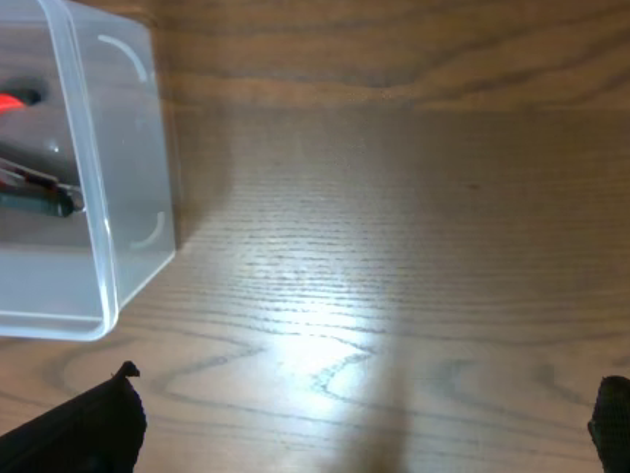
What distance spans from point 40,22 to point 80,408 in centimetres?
32.6

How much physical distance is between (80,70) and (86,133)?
0.096 ft

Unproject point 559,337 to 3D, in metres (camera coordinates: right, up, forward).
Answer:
(0.175, -0.072, 0.320)

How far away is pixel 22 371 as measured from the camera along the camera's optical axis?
1.435 ft

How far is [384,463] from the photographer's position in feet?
1.28

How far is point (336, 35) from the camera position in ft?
0.95

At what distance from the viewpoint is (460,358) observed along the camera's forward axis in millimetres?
343

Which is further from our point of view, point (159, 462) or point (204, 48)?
point (159, 462)

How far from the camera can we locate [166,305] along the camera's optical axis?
382mm

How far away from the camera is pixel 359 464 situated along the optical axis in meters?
0.40

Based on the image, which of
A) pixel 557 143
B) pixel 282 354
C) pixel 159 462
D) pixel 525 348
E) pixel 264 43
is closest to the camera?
pixel 557 143

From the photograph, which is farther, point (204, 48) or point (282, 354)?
point (282, 354)

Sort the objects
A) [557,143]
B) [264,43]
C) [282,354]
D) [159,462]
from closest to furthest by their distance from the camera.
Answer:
[557,143], [264,43], [282,354], [159,462]

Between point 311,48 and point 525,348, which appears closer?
point 311,48

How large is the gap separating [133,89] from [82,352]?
0.24 metres

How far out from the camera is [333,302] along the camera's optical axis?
35.0 cm

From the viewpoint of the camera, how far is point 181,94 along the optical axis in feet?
1.06

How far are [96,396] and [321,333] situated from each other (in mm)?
281

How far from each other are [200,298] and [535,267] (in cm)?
24.7

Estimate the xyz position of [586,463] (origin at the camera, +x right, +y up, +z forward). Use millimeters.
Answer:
(214, -179, 348)

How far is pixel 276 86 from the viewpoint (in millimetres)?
308

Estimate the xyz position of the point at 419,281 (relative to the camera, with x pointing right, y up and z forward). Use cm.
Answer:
(7.4, -3.2, 33.0)

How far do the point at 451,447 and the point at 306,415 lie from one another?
0.12 meters
